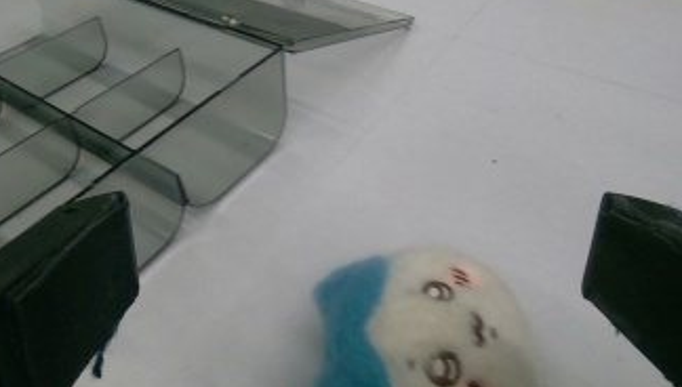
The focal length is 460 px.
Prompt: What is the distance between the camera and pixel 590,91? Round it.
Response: Looks like 24 centimetres.

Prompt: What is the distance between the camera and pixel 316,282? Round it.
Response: Looks like 15 centimetres.

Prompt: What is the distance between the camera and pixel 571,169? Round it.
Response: Looks like 20 centimetres.

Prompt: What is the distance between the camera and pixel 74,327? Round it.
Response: Looks like 6 centimetres.

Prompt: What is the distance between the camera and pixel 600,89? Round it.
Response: Looks like 24 centimetres.

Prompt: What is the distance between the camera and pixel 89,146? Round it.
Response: Looks like 18 centimetres.

